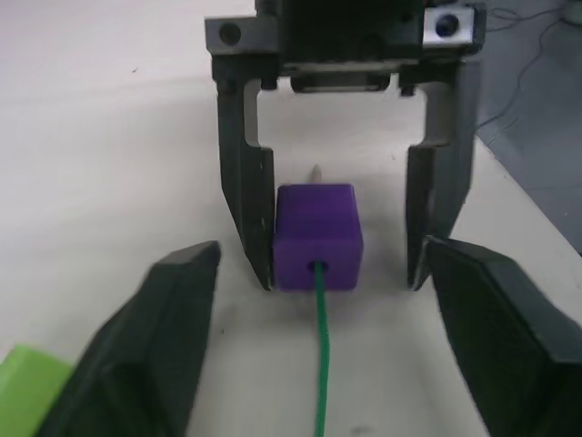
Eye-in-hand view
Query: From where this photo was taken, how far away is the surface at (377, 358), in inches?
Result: 4.5in
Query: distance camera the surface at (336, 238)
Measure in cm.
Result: 11.3cm
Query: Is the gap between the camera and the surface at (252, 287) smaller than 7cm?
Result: nope
